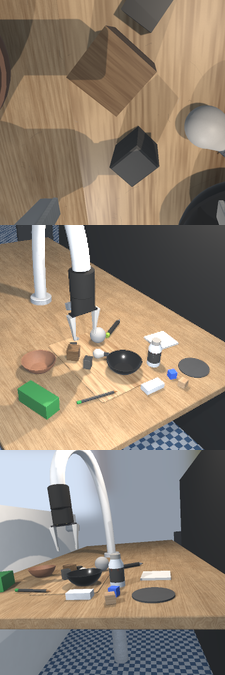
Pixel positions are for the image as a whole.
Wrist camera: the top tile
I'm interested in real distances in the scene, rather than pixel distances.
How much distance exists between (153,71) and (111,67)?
0.081 feet

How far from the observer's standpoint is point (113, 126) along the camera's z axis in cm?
18.3

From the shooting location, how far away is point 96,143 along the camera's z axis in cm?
19.2

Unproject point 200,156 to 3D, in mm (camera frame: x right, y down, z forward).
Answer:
(80, 40, 181)

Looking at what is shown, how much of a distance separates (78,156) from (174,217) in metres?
0.117

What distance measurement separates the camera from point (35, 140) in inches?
7.98

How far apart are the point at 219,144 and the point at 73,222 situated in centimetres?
17.7

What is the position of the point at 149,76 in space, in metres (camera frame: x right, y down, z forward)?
(0.022, -0.022, 0.125)

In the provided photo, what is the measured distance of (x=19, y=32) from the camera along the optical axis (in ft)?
0.558

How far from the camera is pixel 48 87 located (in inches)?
7.19

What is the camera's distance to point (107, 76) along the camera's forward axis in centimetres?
12.9

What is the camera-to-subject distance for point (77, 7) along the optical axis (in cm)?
15.4

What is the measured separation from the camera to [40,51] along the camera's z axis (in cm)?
17.3

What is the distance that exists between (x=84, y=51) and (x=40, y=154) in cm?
10.6
